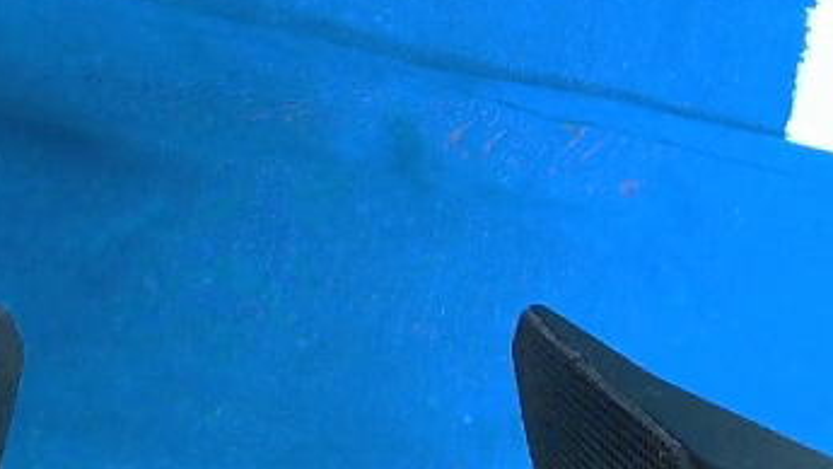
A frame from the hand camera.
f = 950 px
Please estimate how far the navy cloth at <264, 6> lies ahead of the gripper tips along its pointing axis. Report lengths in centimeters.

8.4 cm

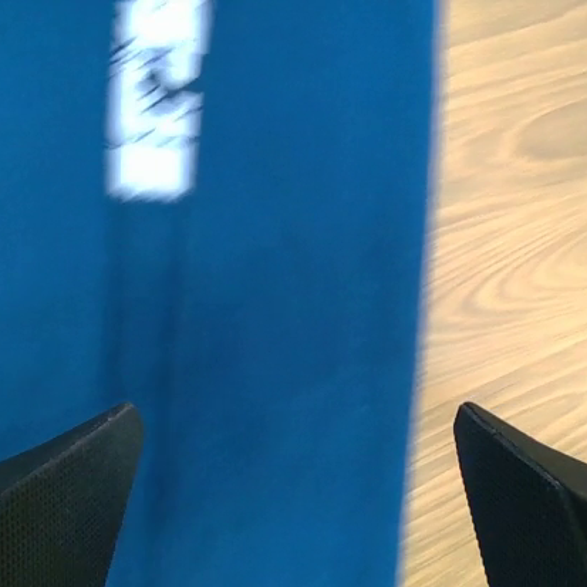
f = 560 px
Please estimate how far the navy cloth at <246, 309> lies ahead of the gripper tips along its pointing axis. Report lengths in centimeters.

7.6 cm

